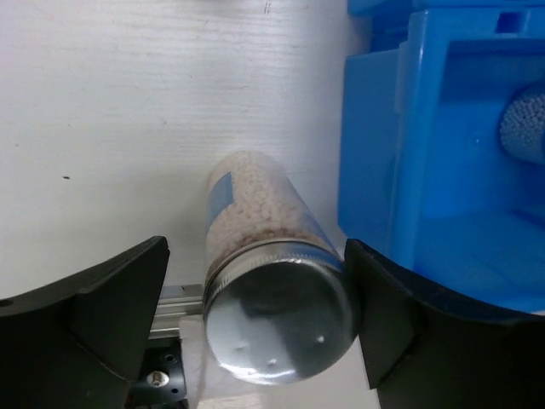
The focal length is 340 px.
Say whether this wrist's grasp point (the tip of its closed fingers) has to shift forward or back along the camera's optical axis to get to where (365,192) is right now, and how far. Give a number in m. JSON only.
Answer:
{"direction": "forward", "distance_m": 0.054}

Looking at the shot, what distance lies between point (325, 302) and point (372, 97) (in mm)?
122

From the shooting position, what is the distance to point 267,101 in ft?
0.759

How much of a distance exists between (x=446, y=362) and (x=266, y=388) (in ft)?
1.005

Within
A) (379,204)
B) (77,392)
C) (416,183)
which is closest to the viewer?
(77,392)

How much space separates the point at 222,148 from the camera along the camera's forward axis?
239 mm

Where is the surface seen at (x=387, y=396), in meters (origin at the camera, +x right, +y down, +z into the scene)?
(0.035, 0.054, 0.095)

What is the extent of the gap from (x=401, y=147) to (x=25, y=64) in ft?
0.728

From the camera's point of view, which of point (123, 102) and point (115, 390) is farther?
point (123, 102)

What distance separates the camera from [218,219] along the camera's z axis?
6.05 inches

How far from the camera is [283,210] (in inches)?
5.57

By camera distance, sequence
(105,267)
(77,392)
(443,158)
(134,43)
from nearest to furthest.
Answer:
1. (77,392)
2. (105,267)
3. (134,43)
4. (443,158)

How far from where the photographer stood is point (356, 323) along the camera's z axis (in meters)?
0.119

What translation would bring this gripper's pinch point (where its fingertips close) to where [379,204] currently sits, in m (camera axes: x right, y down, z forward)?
(0.067, -0.019, 0.033)

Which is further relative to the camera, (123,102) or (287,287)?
(123,102)

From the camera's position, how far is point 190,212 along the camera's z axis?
0.254 m

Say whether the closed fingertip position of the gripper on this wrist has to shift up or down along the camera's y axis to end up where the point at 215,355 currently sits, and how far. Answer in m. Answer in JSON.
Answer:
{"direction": "down", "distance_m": 0.035}

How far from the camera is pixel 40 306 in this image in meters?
0.071

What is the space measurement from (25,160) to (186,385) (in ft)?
0.777

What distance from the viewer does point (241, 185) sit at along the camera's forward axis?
0.568ft

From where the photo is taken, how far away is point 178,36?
8.20 inches

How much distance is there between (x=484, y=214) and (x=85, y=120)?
320mm

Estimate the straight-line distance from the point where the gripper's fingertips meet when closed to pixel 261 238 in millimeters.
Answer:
30

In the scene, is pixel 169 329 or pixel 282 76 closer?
pixel 282 76

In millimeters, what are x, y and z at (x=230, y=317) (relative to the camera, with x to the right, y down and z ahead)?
(-12, 37, 113)

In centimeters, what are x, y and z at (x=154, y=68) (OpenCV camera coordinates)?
(-7.1, -8.9, 21.3)

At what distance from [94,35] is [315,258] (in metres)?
0.194
